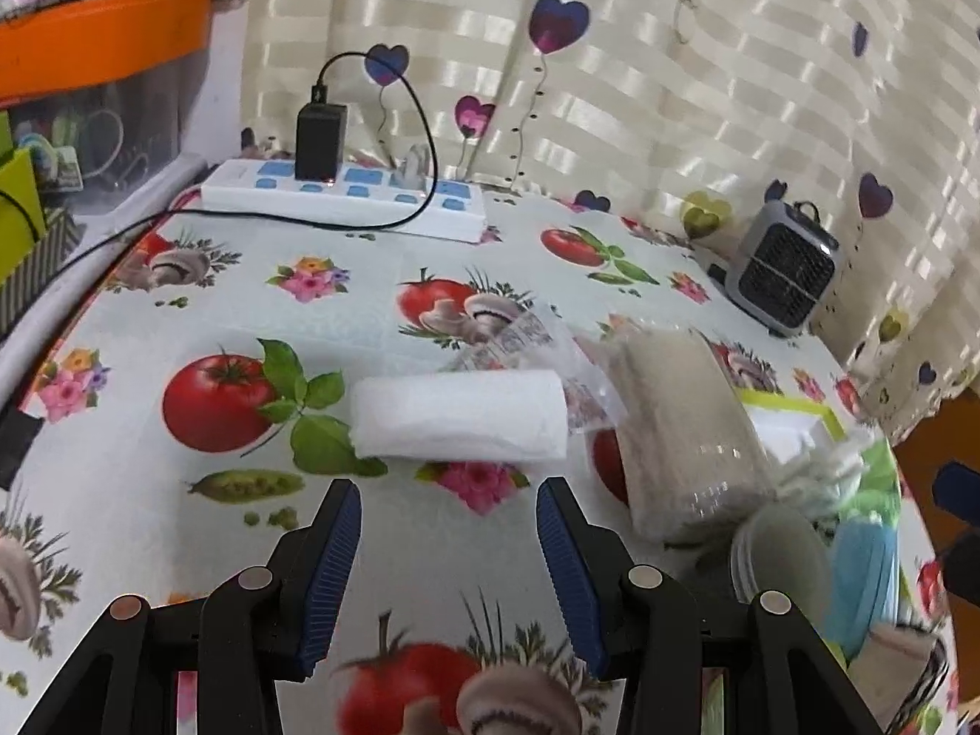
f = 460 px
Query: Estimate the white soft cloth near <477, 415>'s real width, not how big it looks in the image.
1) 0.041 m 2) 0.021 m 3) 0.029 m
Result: 1
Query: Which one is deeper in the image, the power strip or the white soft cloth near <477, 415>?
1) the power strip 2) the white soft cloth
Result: 1
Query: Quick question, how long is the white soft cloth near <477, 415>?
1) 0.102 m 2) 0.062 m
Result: 1
